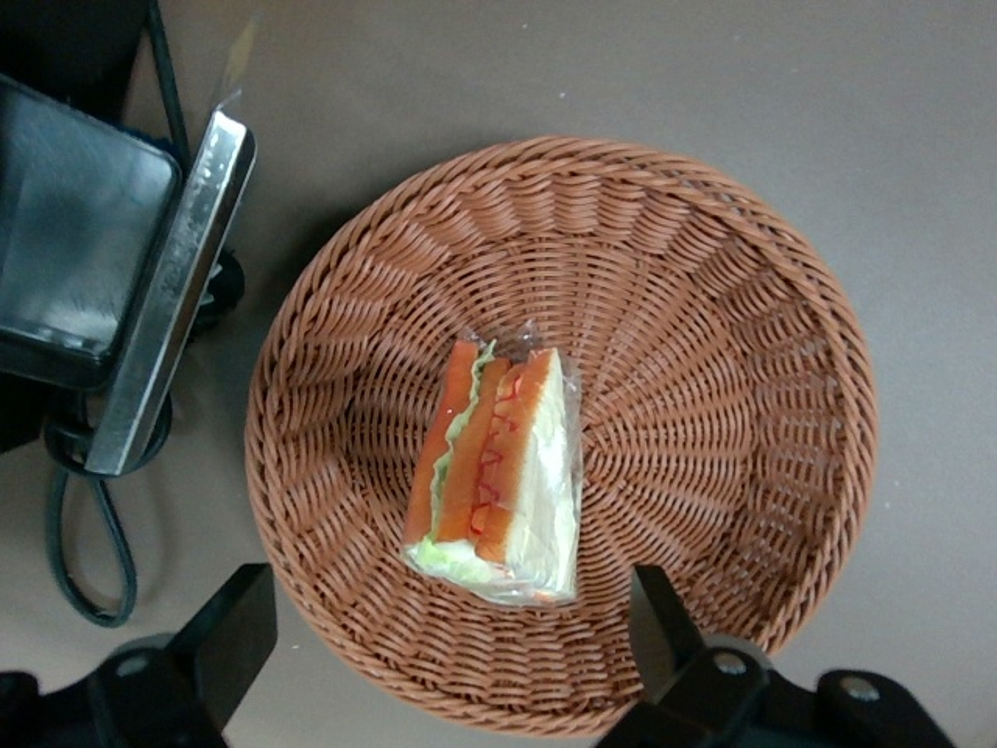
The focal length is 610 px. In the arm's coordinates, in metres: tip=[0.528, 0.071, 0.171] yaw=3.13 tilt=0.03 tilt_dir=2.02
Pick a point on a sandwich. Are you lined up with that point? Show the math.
Sandwich: at (496, 474)
Where the gripper would land: (465, 503)
Error right in the picture ≈ 0.011 m
Error up in the picture ≈ 0.006 m
Picture right, in the arm's axes = (cos(yaw), sin(yaw)) = (cos(3.13), sin(3.13)) = (-1.000, 0.012)
Picture up, in the arm's axes = (-sin(yaw), cos(yaw)) = (-0.012, -1.000)
Move = error right × picture right + error up × picture up = 0.011 × (-1.000, 0.012) + 0.006 × (-0.012, -1.000) = (-0.011, -0.006) m
Target = tip + move = (0.528, 0.071) + (-0.011, -0.006) = (0.517, 0.065) m
Distance to move = √((-0.011)² + (-0.006)²) = 0.013 m
Lined up (within 0.02 m)? 0.013 < 0.02, so yes
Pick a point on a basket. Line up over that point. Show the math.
Basket: at (732, 405)
Where the gripper would land: (465, 503)
Error right in the picture ≈ 0.136 m
Error up in the picture ≈ 0.009 m
Picture right, in the arm's axes = (cos(yaw), sin(yaw)) = (cos(3.13), sin(3.13)) = (-1.000, 0.012)
Picture up, in the arm's axes = (-sin(yaw), cos(yaw)) = (-0.012, -1.000)
Move = error right × picture right + error up × picture up = 0.136 × (-1.000, 0.012) + 0.009 × (-0.012, -1.000) = (-0.136, -0.007) m
Target = tip + move = (0.528, 0.071) + (-0.136, -0.007) = (0.392, 0.064) m
Distance to move = √((-0.136)² + (-0.007)²) = 0.136 m
Lined up before the move (within 0.02 m)? 0.136 ≥ 0.02, so no
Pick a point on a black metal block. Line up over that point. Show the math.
Black metal block: at (94, 250)
Where the gripper would land: (465, 503)
Error right in the picture ≈ -0.157 m
Error up in the picture ≈ 0.089 m
Picture right, in the arm's axes = (cos(yaw), sin(yaw)) = (cos(3.13), sin(3.13)) = (-1.000, 0.012)
Picture up, in the arm's axes = (-sin(yaw), cos(yaw)) = (-0.012, -1.000)
Move = error right × picture right + error up × picture up = -0.157 × (-1.000, 0.012) + 0.089 × (-0.012, -1.000) = (0.156, -0.091) m
Target = tip + move = (0.528, 0.071) + (0.156, -0.091) = (0.684, -0.020) m
Distance to move = √(0.156² + (-0.091)²) = 0.181 m
Lined up before the move (within 0.02 m)? 0.181 ≥ 0.02, so no
